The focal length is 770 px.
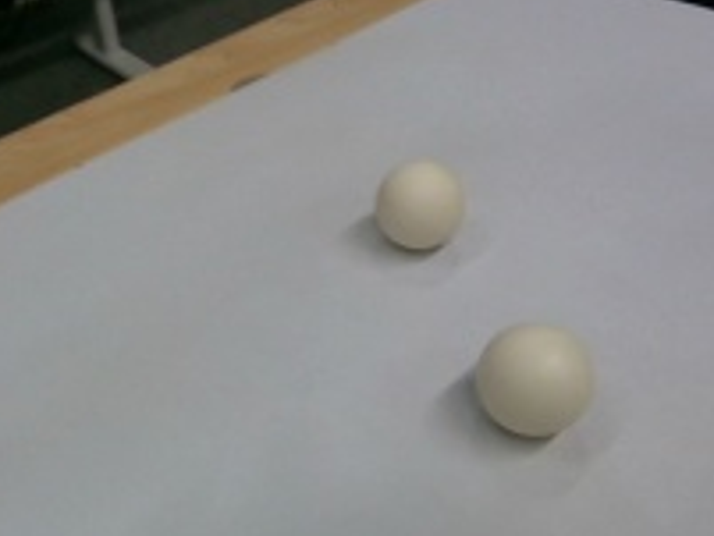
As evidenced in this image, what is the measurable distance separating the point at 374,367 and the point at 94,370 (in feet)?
0.375

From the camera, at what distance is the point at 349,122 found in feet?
1.483

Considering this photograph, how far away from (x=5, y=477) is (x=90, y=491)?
3.3 cm

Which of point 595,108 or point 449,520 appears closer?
point 449,520

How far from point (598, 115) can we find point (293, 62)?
215mm

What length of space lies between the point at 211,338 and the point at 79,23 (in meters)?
1.995

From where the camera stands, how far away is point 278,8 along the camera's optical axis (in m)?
2.112

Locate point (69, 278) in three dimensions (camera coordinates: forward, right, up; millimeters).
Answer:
(348, -134, -5)

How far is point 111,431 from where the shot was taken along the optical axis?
0.283 m

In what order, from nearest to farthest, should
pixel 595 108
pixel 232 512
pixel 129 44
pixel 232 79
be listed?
pixel 232 512 → pixel 595 108 → pixel 232 79 → pixel 129 44

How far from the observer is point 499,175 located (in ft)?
1.348

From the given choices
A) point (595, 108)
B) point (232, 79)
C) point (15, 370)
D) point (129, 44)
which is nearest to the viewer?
point (15, 370)

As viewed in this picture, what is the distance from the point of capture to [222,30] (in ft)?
6.619

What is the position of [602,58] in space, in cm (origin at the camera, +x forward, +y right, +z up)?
(50.8, 15.2, 13.1)

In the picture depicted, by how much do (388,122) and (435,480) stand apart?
240mm

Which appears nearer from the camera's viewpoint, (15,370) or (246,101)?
(15,370)

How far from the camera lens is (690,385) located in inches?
12.06

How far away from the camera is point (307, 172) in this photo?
41.3cm

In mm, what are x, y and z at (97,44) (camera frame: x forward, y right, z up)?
(1844, -634, 546)

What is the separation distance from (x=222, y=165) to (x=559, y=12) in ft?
0.926

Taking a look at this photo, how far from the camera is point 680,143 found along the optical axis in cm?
43.3

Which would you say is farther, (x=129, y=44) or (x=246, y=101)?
(x=129, y=44)

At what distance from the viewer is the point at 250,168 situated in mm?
417
